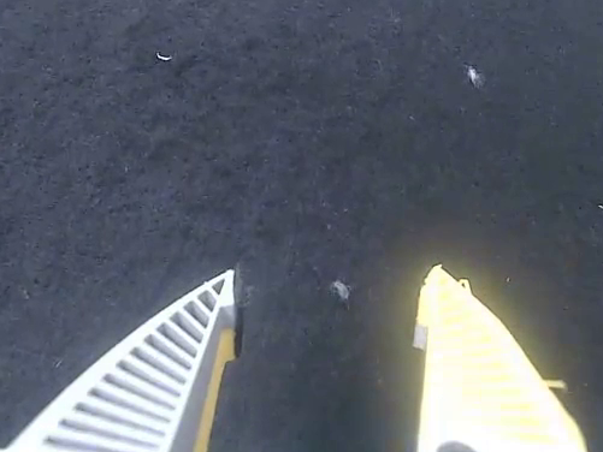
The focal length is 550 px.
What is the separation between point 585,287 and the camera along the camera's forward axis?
206 millimetres

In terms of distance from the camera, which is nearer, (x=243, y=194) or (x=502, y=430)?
(x=502, y=430)

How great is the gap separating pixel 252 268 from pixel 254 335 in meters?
0.024

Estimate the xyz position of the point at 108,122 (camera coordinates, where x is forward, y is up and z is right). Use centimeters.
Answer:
(21.1, 4.1, -7.5)

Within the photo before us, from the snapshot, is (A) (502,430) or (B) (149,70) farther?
(B) (149,70)

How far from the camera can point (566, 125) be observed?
0.242m

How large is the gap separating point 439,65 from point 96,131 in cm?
15.2

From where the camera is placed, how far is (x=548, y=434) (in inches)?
3.28

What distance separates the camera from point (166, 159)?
207 millimetres

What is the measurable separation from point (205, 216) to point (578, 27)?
0.212m

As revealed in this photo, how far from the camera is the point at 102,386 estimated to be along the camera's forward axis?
85mm

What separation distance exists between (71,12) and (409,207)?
0.167m

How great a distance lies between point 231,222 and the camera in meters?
0.199

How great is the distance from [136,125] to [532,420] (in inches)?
6.89

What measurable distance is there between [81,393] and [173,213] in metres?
0.118

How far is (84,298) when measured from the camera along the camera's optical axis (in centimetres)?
17.9

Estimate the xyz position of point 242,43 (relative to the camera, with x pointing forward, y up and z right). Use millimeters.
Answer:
(239, 81, -26)

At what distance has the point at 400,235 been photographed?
0.206m

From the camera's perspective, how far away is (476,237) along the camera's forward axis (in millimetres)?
210

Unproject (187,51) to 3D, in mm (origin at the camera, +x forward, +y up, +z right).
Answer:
(233, 76, -49)
